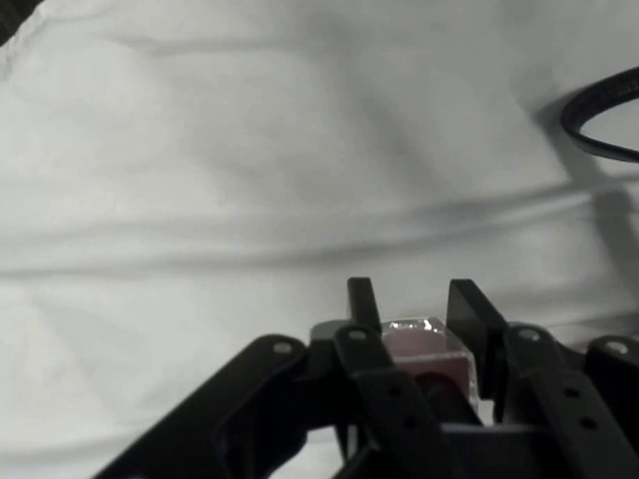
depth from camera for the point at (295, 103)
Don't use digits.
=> Twenty-seven centimetres
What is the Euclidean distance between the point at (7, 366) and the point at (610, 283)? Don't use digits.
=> Thirty-six centimetres
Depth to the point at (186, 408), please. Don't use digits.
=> Ten centimetres
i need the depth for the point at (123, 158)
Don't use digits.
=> Twenty-eight centimetres
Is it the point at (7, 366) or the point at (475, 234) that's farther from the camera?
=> The point at (7, 366)
